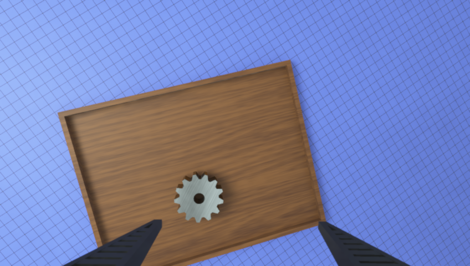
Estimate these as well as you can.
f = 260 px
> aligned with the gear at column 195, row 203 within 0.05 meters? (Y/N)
N
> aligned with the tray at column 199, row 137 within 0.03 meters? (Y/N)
N
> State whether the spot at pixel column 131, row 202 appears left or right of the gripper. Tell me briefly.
From what I can see, left.
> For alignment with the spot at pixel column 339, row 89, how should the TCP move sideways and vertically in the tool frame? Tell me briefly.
I'd say 0.134 meters right and 0.088 meters up.
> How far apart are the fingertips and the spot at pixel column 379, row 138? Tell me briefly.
Around 0.294 meters to the spot at pixel column 379, row 138.
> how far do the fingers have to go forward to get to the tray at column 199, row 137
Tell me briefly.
The tray at column 199, row 137 is 0.182 meters ahead.
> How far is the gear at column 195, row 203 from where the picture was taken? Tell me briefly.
Roughly 0.307 meters.
